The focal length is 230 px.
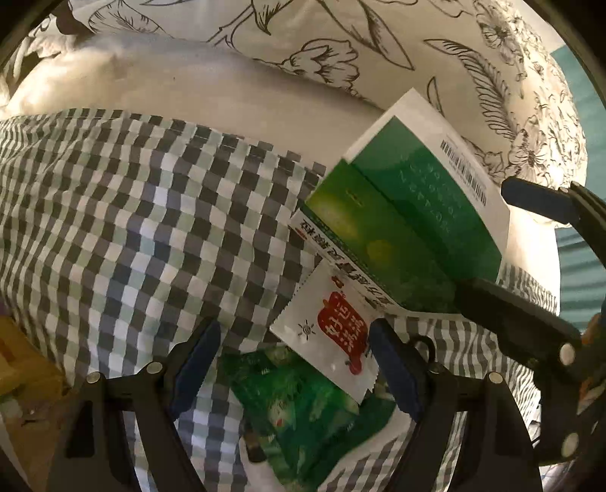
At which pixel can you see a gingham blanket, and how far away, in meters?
[144,235], 0.097 meters

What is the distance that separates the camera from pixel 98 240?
8.8 centimetres

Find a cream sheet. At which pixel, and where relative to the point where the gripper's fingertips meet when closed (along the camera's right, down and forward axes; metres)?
(212,98), offset (-0.055, -0.137, -0.012)

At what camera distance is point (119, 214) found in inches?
3.68

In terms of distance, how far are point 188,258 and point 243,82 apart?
126mm

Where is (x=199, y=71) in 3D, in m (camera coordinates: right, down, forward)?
(-0.071, -0.134, 0.118)

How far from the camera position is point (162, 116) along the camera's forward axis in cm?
10.6

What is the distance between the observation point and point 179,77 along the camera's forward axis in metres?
0.113

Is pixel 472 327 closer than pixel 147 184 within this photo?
No

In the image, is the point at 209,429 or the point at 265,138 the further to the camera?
the point at 265,138

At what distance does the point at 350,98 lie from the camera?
0.152m

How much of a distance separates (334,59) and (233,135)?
0.272 feet

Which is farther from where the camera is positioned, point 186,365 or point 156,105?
point 156,105

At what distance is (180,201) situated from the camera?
105 millimetres

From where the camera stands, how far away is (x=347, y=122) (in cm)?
14.7

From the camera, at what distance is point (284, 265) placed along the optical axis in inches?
4.68

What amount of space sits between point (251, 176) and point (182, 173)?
1.49 inches

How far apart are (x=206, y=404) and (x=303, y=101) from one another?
0.198 metres

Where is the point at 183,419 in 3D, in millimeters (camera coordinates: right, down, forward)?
(-62, 89, 92)
